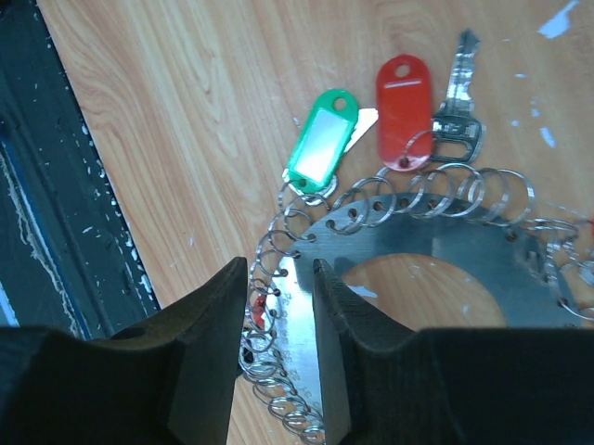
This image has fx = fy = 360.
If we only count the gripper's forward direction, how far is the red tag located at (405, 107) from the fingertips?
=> 52 mm
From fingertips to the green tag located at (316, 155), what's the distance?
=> 55 mm
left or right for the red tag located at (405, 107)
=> right
